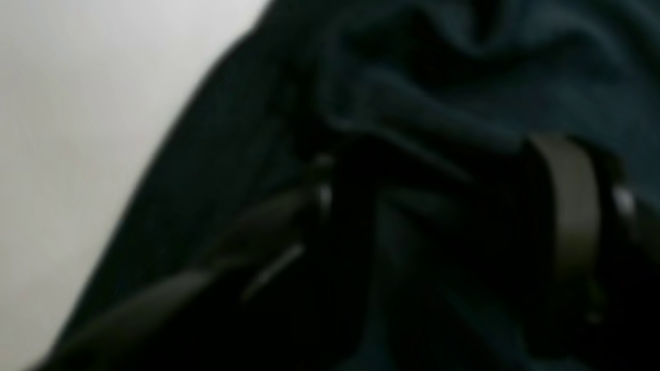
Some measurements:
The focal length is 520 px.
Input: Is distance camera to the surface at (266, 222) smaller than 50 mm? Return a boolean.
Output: False
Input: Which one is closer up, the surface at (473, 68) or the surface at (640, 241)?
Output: surface at (640, 241)
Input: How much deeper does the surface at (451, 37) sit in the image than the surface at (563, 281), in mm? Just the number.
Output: 43
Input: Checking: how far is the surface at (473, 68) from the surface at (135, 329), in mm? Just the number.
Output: 93
